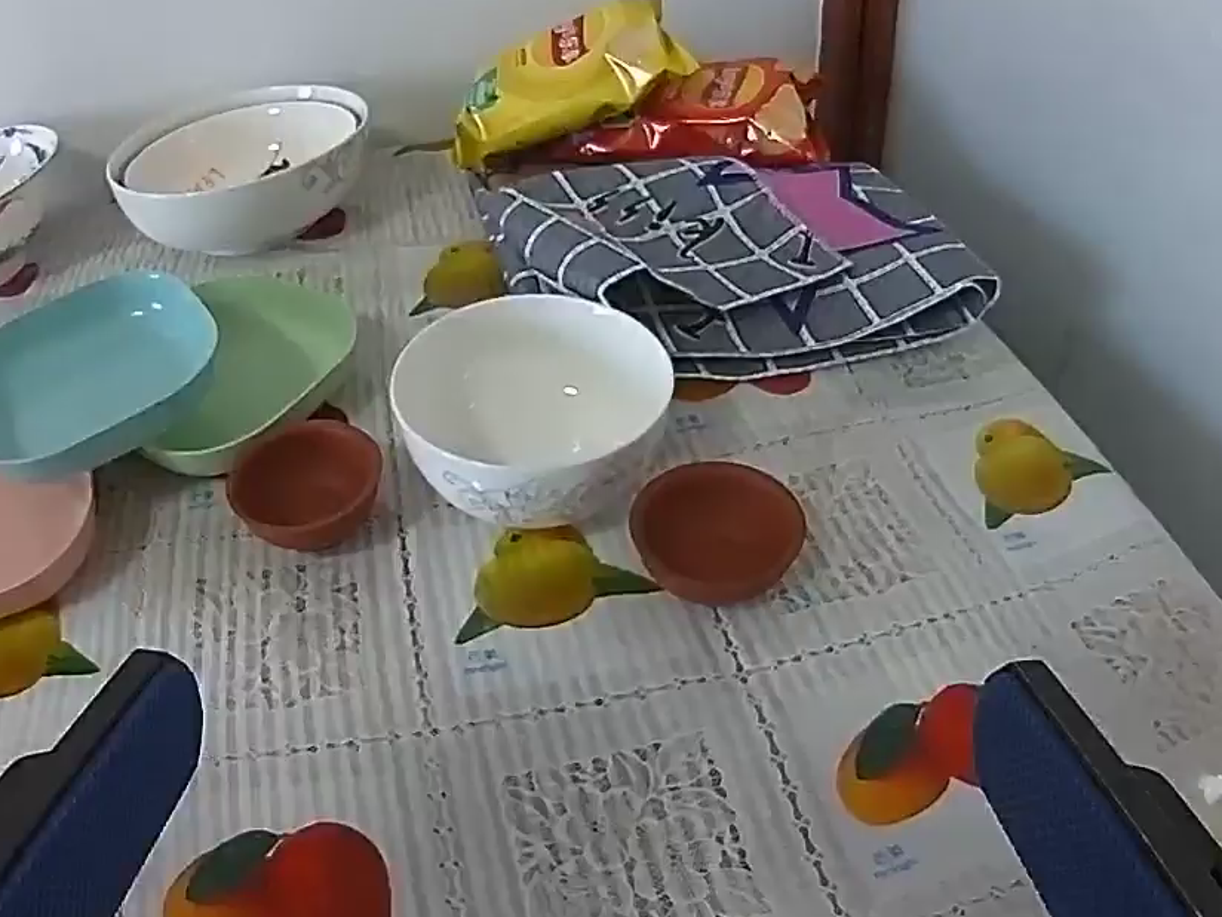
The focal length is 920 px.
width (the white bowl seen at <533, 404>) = 11.9 centimeters
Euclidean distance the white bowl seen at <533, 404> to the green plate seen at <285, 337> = 17.2 centimeters
